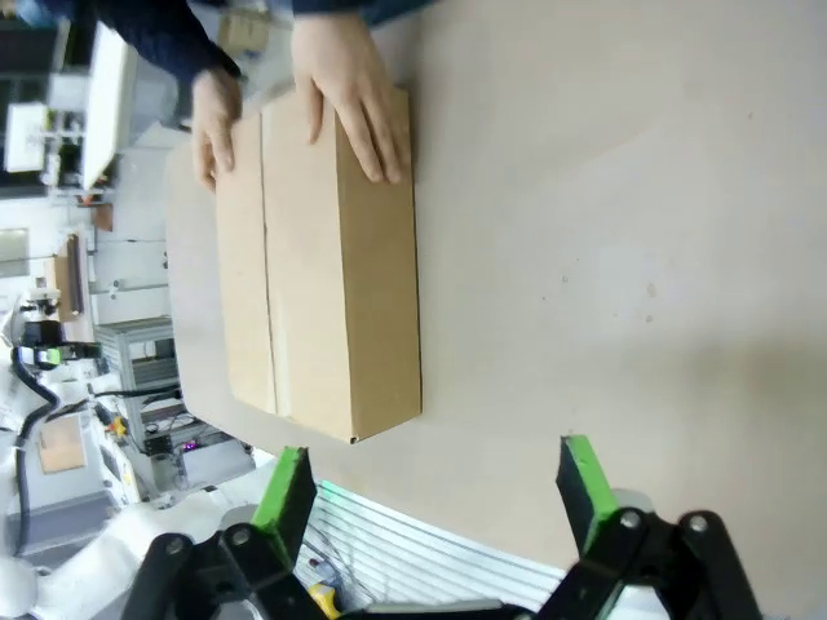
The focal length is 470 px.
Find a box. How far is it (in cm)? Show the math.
Position in the image: (317, 239)
Edges: (312, 145), (324, 433)
Size in pixels = √((324 - 312)² + (433 - 145)²) = 288 px
Real size ≈ 28.6 cm
Depth = focal length × real size / size in pixels = 470 × 28.6 / 288 = 46.7 cm
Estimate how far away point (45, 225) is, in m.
4.136
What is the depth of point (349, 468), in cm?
60.8
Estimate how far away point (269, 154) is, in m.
0.463
